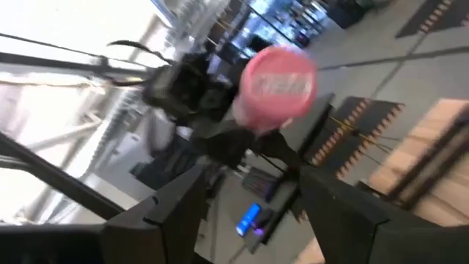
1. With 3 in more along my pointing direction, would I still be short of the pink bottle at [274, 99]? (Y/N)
N.
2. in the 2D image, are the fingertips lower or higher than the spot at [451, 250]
Higher.
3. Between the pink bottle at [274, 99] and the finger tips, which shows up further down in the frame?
The finger tips.
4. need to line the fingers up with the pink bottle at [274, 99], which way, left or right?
right
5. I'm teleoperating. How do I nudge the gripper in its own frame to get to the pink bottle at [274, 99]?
Right: 0.5 in, then up: 1.1 in, then forward: 1.3 in.
